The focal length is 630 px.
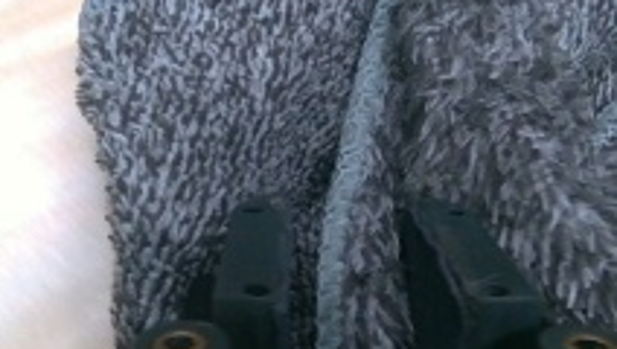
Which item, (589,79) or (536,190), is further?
(589,79)

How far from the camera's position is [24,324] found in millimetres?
107

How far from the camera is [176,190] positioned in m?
0.101

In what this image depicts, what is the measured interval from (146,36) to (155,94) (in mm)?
13

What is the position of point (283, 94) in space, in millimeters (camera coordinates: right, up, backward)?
(-5, 14, -115)

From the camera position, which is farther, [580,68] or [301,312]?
[580,68]

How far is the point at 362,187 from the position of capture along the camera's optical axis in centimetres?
10.5

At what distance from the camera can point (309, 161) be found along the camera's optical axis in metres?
0.109

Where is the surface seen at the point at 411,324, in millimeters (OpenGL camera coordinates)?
(16, -23, -95)

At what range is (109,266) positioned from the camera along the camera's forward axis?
10.2 centimetres

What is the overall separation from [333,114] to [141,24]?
39mm

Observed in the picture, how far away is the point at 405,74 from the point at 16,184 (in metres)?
0.076

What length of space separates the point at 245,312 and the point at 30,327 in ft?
0.176

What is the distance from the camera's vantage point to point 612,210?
0.351 feet

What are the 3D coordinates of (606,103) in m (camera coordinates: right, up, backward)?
(0.058, 0.014, -0.125)

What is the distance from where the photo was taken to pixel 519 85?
117 millimetres

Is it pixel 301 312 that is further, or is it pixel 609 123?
pixel 609 123

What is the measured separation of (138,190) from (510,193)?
2.38 inches

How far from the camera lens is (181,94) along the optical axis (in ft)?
0.366

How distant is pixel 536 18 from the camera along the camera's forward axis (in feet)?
0.417

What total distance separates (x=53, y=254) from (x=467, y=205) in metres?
0.073
